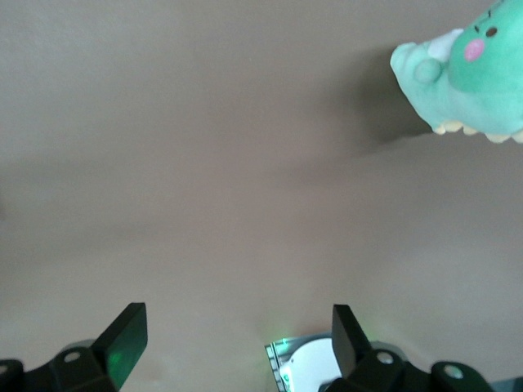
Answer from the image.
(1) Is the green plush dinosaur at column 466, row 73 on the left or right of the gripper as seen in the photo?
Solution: right
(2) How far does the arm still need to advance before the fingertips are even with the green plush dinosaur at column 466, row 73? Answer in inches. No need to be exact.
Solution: 6
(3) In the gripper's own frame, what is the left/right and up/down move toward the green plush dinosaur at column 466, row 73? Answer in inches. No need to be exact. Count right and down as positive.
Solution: 8, -6
